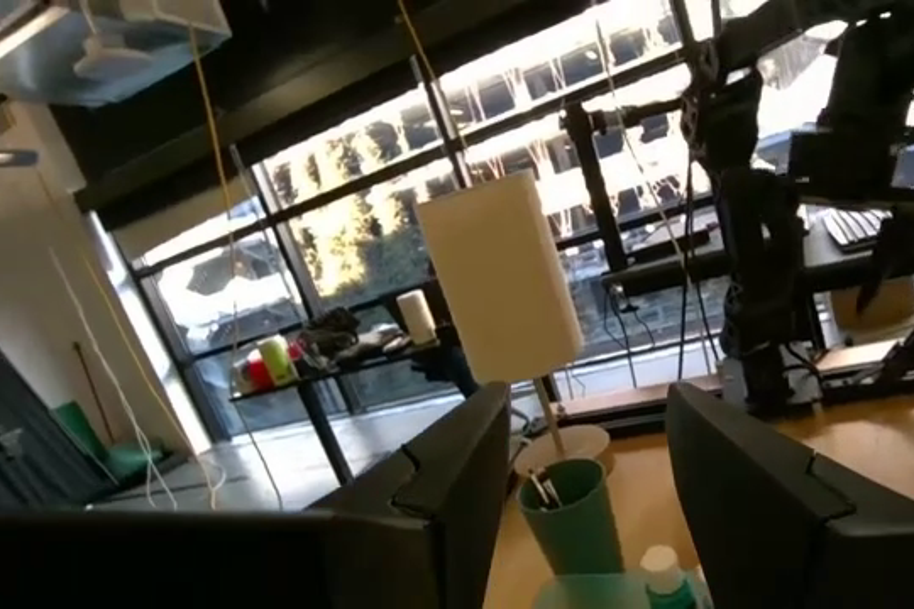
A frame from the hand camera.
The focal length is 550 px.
The axial distance from the jaws to the green cup is two hundred eighty-one millimetres.
Judging by the wrist camera, the tool tip reaches alignment with the green cup by moving down.
